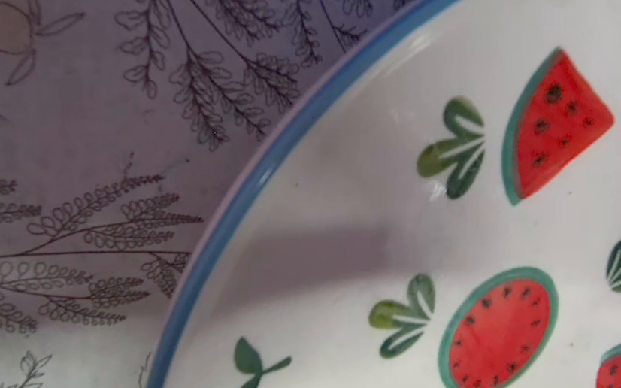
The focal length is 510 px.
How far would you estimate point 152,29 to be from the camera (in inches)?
4.45

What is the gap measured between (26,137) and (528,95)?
0.352ft

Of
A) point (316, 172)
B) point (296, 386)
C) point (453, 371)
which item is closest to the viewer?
point (316, 172)

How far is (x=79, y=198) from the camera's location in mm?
120

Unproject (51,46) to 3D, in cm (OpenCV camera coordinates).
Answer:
(-5.1, -2.8, 10.9)

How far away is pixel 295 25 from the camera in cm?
12.3

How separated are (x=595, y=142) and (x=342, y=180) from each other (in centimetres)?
7.5

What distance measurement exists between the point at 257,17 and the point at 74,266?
68 mm

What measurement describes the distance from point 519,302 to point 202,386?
88 millimetres

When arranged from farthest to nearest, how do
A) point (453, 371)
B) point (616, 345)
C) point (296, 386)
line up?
point (616, 345) > point (453, 371) > point (296, 386)

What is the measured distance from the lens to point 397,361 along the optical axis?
0.418 ft

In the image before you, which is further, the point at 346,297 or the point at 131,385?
the point at 131,385

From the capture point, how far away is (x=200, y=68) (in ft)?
0.390

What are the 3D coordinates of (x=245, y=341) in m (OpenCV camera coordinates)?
(-0.012, 0.027, 0.102)

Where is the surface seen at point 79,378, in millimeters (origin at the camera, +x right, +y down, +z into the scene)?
(-56, 43, 134)

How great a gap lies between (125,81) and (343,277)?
0.062 meters

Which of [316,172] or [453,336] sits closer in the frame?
[316,172]

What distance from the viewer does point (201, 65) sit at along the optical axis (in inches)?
4.67

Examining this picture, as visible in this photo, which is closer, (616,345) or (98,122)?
(98,122)

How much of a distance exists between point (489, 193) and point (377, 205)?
3.2 centimetres

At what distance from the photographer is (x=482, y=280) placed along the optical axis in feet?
0.423

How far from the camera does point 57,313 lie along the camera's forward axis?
127 millimetres

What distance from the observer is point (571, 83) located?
0.112m
